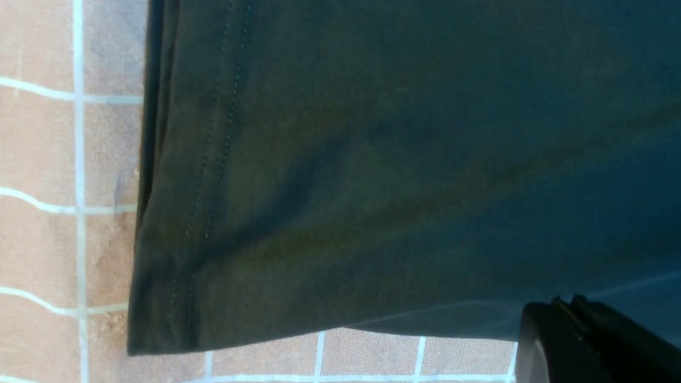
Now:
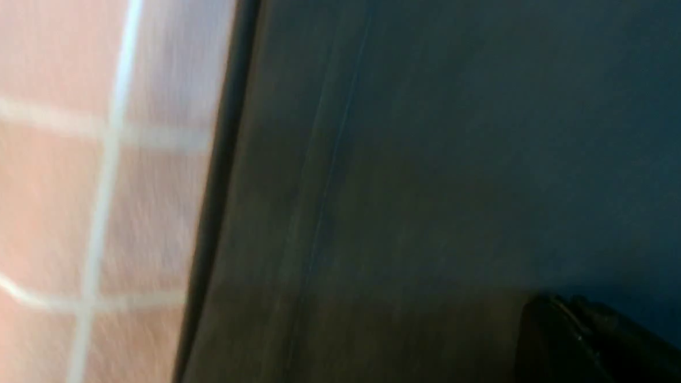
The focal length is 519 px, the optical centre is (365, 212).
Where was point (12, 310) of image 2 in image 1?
[5, 94]
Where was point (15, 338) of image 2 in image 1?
[9, 114]
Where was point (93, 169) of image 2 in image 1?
out of view
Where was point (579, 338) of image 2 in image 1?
on the gripper
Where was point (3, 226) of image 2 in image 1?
out of view
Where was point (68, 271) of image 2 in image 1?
[38, 66]
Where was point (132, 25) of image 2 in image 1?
out of view
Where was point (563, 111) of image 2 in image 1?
out of view
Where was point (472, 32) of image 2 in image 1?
out of view
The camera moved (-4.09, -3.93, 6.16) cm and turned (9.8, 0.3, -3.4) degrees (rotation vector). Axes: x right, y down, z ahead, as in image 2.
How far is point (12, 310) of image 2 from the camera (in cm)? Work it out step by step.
Match in image 1: (5, 94)
Lens distortion: small
Without the rotation = (5, 94) rotated by (-9.8, -0.3, 3.4) degrees = (16, 164)
Shift in y = 164 - 310 = -146 px
Pixels from centre = 164 - 212 = -48 px
Depth = (focal length × move down - pixels from centre × move ahead) / shift = (519 × (-3.93) - (-48) × 6.16) / (-146) = (-2039.67 - (-295.68)) / (-146) = -1743.99 / (-146) = 11.9 cm
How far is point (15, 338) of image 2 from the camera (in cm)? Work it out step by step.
Match in image 1: (9, 114)
Lens distortion: small
Without the rotation = (9, 114) rotated by (-9.8, -0.3, 3.4) degrees = (16, 183)
Shift in y = 183 - 338 = -155 px
Pixels from centre = 183 - 212 = -29 px
Depth = (focal length × move down - pixels from centre × move ahead) / shift = (519 × (-3.93) - (-29) × 6.16) / (-155) = (-2039.67 - (-178.64)) / (-155) = -1861.03 / (-155) = 12.0 cm
